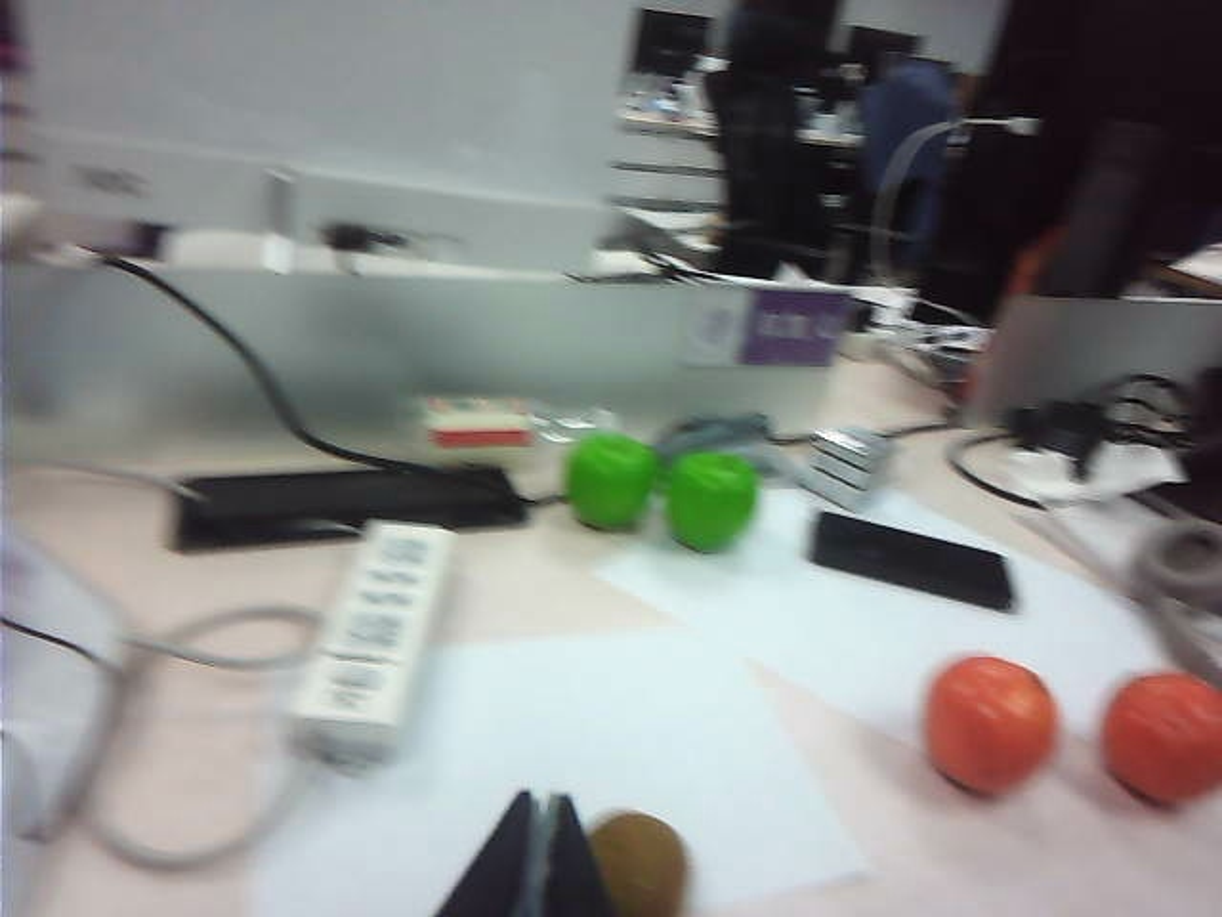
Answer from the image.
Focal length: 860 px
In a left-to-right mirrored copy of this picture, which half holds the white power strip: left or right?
Right
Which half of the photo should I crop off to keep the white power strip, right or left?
Right
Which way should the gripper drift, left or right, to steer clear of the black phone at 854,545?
Left
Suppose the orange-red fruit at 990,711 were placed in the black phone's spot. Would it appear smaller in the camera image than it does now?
Yes
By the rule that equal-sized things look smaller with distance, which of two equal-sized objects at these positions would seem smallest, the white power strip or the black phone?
The black phone
